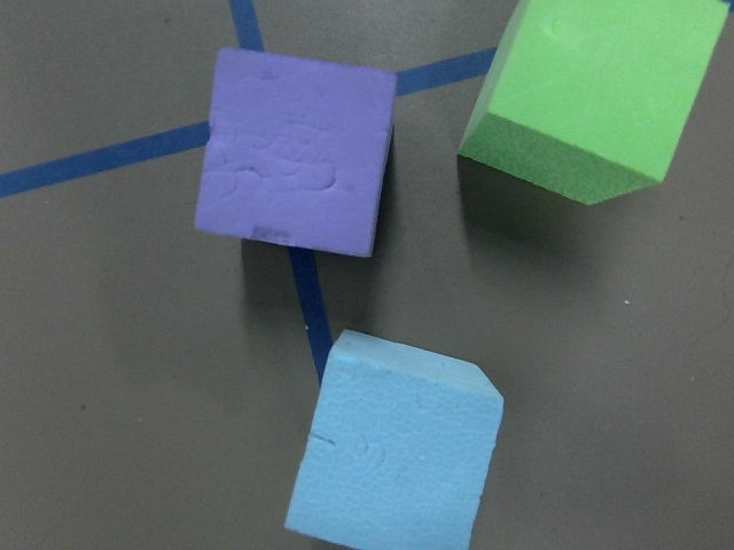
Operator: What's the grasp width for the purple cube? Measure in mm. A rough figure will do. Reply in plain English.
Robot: Around 58mm across.
